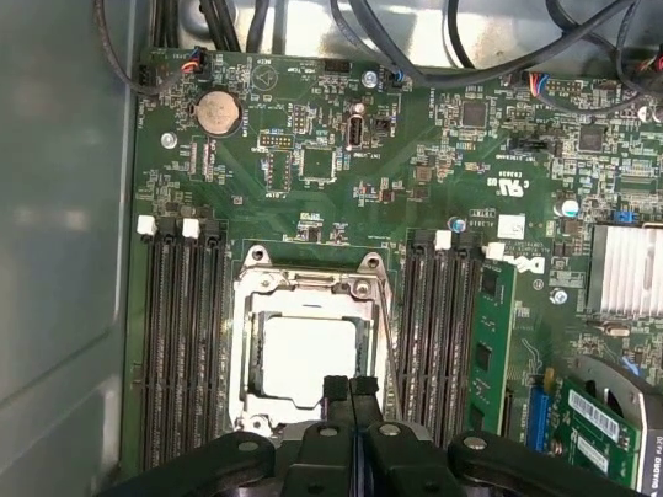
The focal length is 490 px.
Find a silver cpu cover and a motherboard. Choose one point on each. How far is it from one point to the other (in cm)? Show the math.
Silver cpu cover: pixel (309, 325), depth ≈ 23.1 cm
Motherboard: pixel (495, 254), depth ≈ 21.8 cm
Difference across the image ≈ 9.0 cm
Depth difference = 23.1 - 21.8 = 1.3 cm
Distance = √(difference across the image² + depth difference²) = √(9.0² + 1.3²) = 9.1 cm
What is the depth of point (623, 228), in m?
0.230
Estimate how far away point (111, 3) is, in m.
0.203
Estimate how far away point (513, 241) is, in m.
0.238
